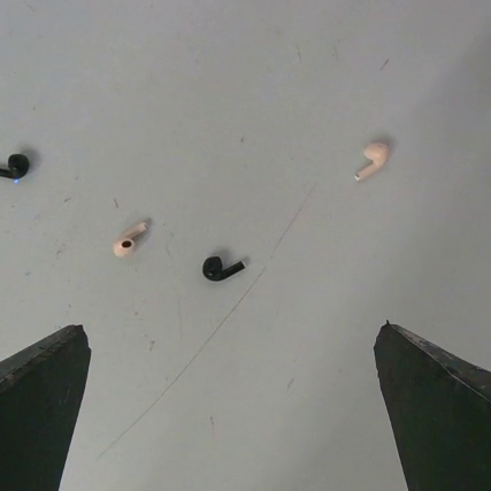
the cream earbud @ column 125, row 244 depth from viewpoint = 37 cm
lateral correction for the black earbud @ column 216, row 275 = Left by 1 cm
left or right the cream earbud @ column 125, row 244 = Left
